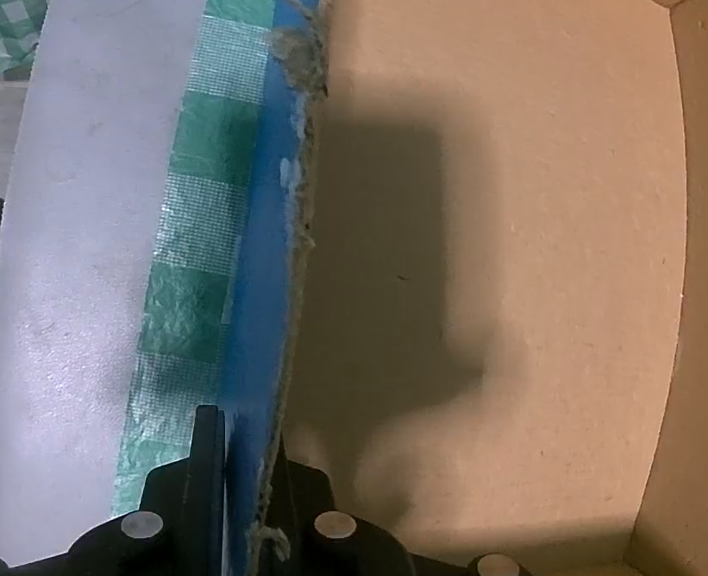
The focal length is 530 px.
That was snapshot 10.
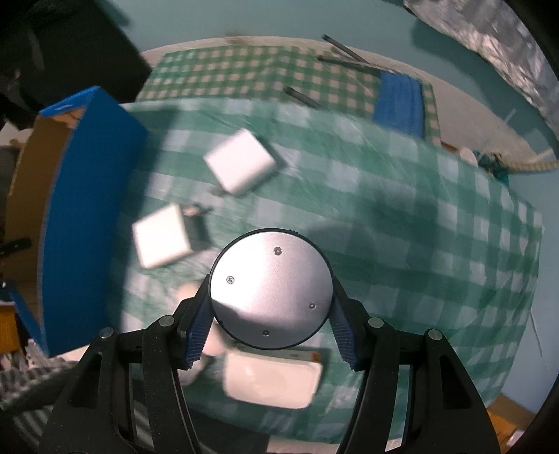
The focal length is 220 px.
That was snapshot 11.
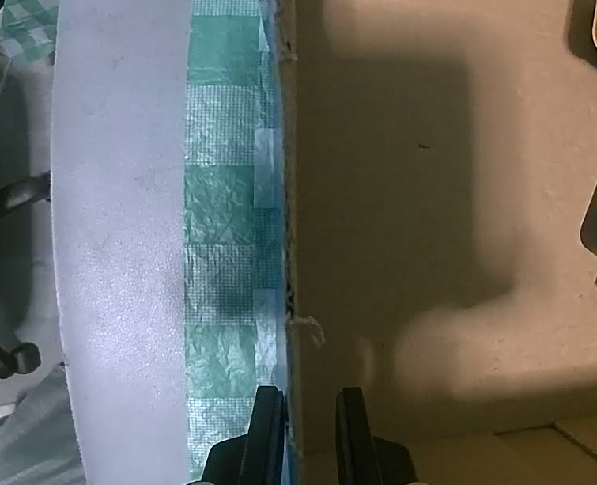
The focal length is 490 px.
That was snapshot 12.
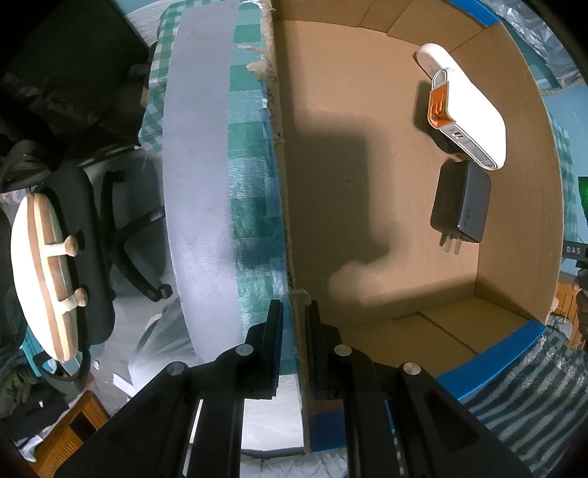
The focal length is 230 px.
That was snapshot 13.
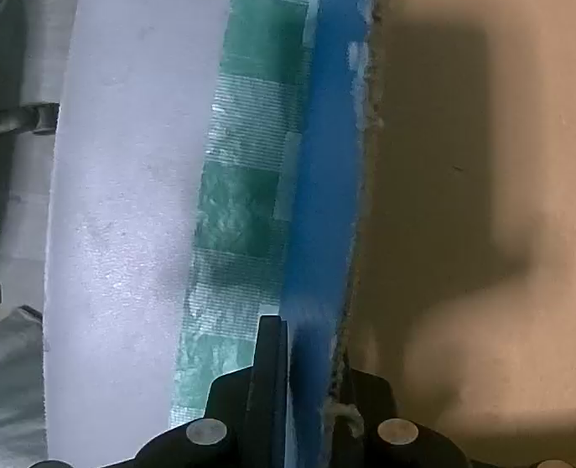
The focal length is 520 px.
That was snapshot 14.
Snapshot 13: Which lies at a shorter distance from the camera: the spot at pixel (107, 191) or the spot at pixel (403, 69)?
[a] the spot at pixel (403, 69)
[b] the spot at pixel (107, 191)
[a] the spot at pixel (403, 69)
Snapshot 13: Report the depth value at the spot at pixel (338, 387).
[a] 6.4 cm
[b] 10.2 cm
[a] 6.4 cm
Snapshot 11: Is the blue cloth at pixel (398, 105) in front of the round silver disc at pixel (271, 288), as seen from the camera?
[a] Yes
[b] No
[b] No
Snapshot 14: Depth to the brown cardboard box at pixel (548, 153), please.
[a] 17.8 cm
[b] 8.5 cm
[a] 17.8 cm
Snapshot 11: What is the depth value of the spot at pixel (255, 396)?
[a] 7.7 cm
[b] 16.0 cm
[b] 16.0 cm
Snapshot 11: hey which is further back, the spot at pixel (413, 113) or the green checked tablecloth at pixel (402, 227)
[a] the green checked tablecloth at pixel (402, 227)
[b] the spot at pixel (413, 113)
[b] the spot at pixel (413, 113)
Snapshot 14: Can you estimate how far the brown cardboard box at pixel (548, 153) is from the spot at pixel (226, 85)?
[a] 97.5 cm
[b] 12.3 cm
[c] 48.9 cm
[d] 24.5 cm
[b] 12.3 cm
